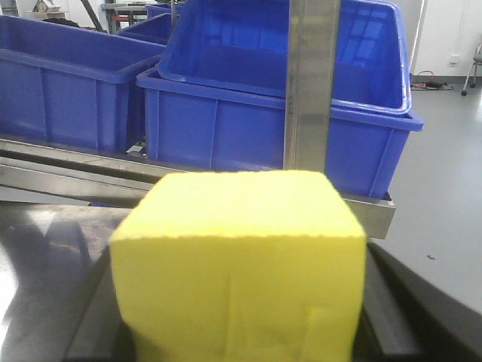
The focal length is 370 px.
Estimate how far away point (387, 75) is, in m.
0.724
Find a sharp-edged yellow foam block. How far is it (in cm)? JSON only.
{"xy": [238, 267], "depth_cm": 7.7}
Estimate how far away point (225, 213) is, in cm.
8.3
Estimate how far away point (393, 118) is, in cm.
59.0
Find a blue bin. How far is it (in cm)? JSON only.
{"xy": [69, 90], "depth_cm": 64.2}
